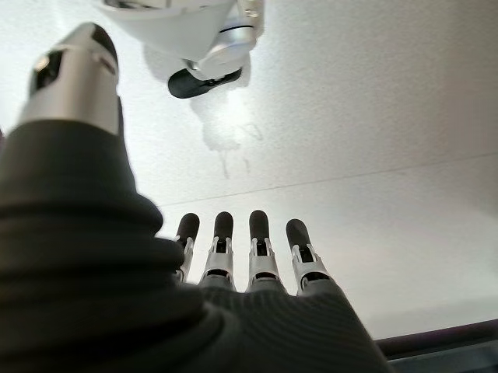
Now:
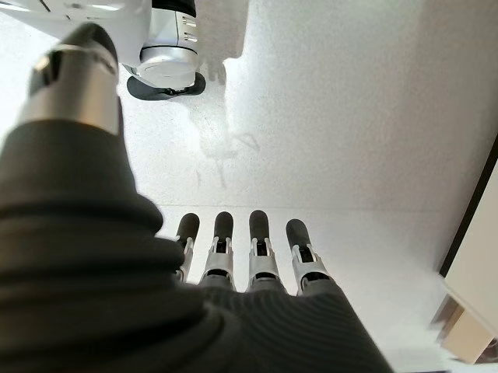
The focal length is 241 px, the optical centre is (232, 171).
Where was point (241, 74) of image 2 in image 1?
[277, 49]
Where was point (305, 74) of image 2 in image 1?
[344, 34]
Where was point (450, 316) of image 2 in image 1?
out of view
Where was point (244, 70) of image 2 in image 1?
[279, 44]
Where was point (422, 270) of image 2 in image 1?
[489, 216]
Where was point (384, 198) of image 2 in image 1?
[442, 149]
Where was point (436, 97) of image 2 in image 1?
[488, 30]
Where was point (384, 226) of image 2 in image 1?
[446, 178]
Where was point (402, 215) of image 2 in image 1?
[464, 164]
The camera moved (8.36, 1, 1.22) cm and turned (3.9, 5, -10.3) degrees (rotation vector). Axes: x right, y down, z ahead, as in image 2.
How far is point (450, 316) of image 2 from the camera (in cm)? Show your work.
Same point in image 1: out of view, so can't triangulate
Estimated depth ≈ 110.5 cm
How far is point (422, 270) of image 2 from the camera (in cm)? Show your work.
Same point in image 1: (489, 216)
Lens distortion: too large to triangulate
Estimated depth ≈ 97.7 cm
